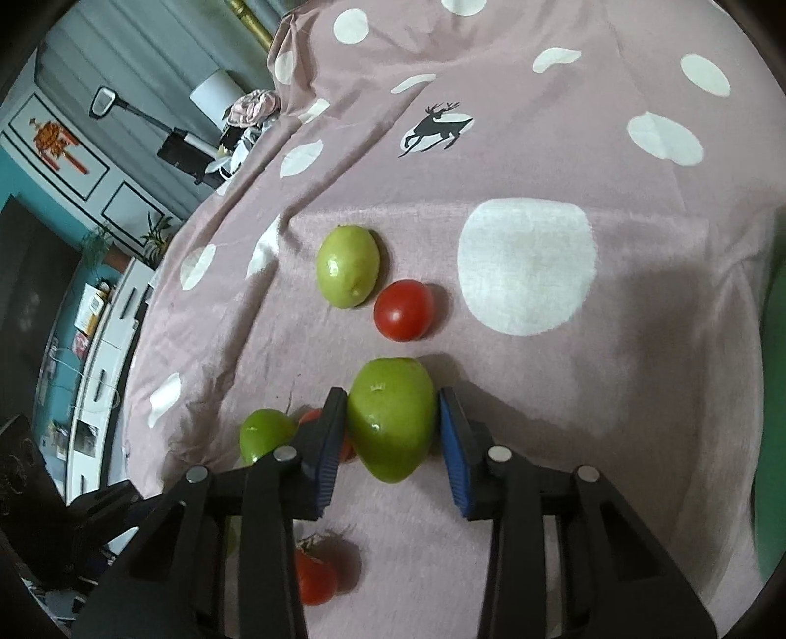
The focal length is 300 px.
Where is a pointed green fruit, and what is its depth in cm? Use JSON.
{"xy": [391, 418], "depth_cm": 10.0}
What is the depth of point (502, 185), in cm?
16.3
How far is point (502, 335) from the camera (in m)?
0.13
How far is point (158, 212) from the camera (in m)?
1.64
